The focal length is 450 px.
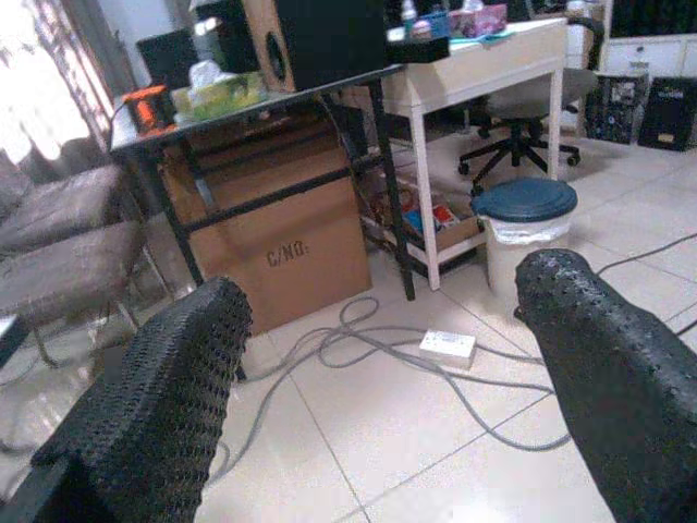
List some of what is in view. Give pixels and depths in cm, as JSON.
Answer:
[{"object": "cardboard box", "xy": [289, 245], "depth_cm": 132.4}]

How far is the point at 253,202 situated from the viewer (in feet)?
3.640

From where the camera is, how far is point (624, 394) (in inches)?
2.59

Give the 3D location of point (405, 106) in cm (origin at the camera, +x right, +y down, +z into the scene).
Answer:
(14.2, -41.1, 118.2)

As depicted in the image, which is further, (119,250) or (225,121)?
(119,250)

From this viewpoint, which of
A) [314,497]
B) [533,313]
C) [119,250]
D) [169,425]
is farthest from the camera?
[119,250]

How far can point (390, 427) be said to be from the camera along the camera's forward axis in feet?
3.392

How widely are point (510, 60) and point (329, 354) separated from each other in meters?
0.978

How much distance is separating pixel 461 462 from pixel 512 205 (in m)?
0.651

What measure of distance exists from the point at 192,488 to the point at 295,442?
1053 mm

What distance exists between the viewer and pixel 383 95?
1.246m

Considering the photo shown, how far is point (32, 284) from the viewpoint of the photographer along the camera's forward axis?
1.093 meters

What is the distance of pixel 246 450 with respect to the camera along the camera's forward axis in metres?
1.055

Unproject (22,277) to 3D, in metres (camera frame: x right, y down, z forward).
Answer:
(-0.856, 0.043, 1.148)

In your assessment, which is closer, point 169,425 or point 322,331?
point 169,425

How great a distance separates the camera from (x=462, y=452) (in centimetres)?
94.8

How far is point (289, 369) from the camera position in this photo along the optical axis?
1.253 meters

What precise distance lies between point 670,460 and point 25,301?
1254 millimetres
